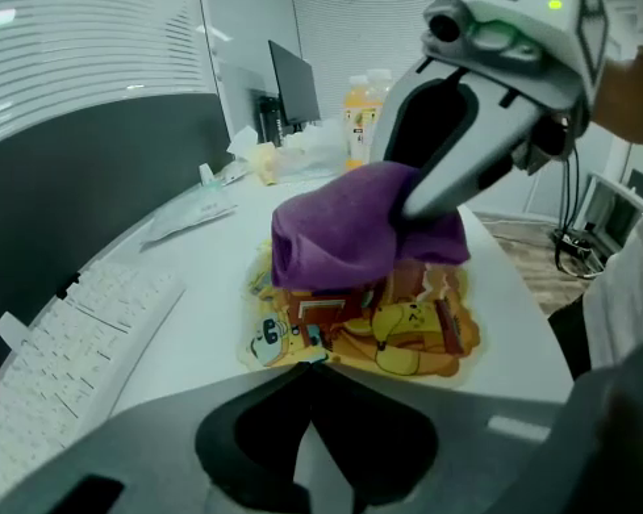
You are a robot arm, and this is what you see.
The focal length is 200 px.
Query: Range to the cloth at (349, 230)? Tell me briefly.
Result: In this image, the depth of the cloth at (349, 230) is roughly 0.097 m.
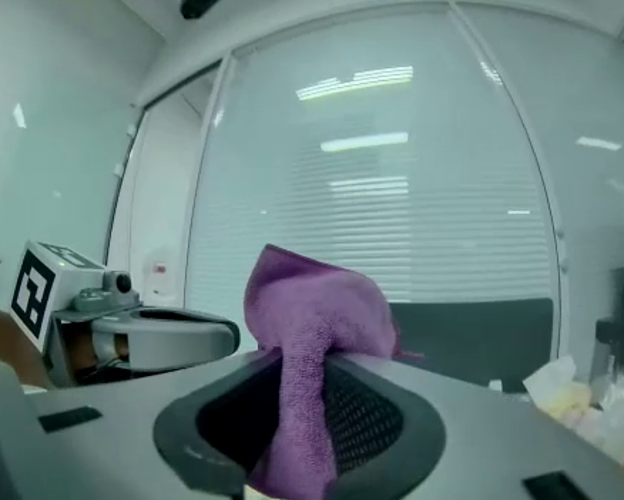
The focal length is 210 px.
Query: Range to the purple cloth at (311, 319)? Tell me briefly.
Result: In this image, the depth of the purple cloth at (311, 319) is roughly 0.105 m.
